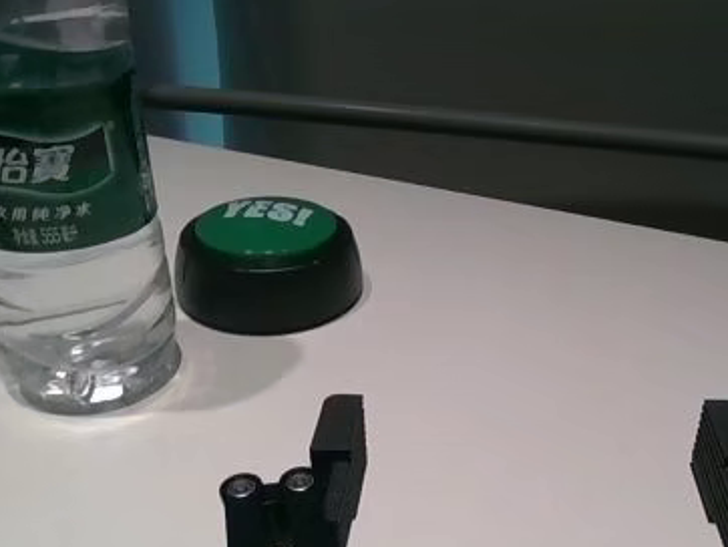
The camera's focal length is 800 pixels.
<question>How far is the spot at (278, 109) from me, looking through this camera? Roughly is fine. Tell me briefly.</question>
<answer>Depth: 83 cm.</answer>
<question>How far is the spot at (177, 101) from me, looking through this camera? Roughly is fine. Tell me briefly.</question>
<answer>Depth: 87 cm.</answer>
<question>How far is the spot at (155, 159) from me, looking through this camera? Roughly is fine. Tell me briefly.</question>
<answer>Depth: 52 cm.</answer>
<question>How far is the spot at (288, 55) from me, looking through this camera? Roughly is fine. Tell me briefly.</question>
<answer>Depth: 91 cm.</answer>
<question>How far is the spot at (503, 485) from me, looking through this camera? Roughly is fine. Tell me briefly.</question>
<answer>Depth: 26 cm.</answer>
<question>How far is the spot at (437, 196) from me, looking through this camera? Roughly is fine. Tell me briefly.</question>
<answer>Depth: 48 cm.</answer>
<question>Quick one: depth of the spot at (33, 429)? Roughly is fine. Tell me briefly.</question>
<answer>Depth: 30 cm.</answer>
